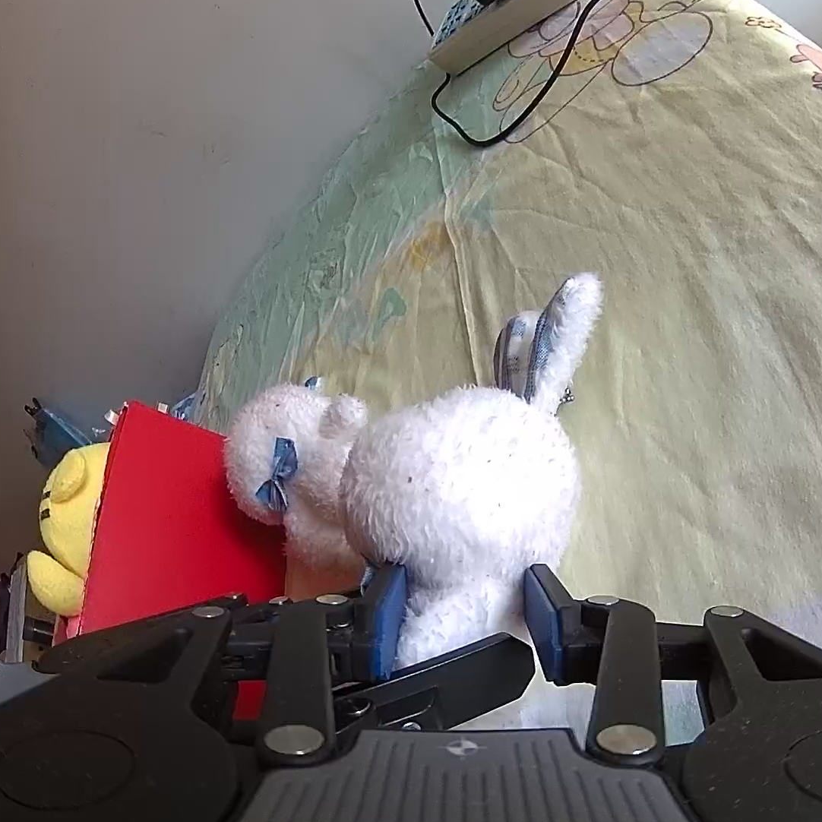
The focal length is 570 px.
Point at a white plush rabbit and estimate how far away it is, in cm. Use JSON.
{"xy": [460, 486], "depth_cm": 13.1}
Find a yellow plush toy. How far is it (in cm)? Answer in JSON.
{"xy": [72, 489], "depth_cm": 27.4}
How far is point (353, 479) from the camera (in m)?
0.144
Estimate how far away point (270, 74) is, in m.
0.510
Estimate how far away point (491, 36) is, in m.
0.374
